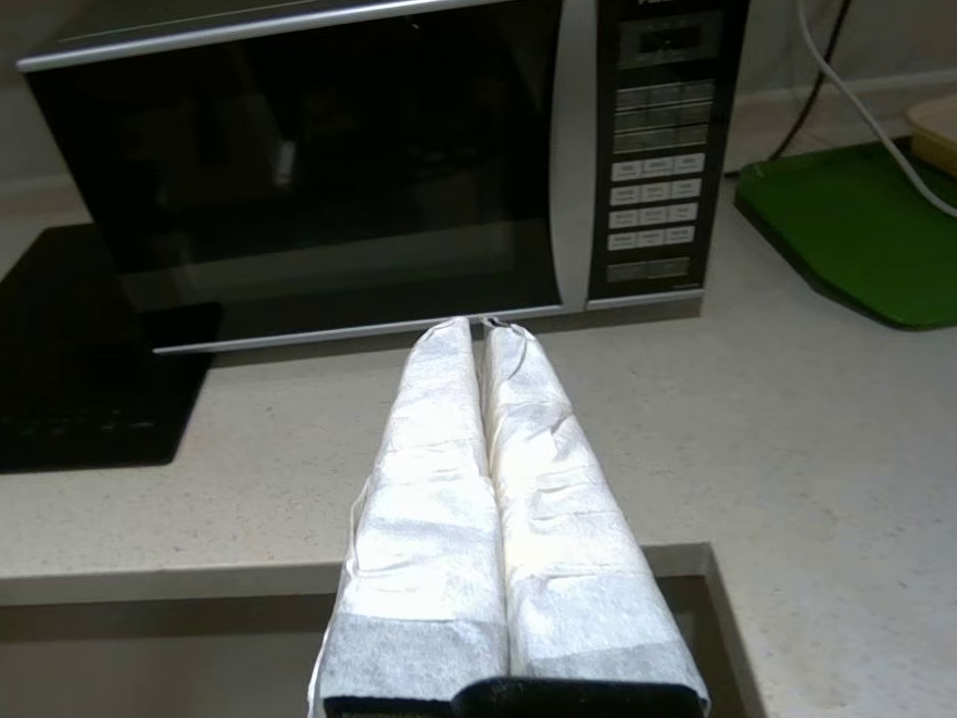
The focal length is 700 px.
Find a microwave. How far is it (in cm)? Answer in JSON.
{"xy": [374, 161], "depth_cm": 50.8}
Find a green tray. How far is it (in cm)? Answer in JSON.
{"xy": [923, 269], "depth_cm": 60.2}
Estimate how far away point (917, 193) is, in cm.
68.3
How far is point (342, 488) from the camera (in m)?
0.519
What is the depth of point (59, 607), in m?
0.544
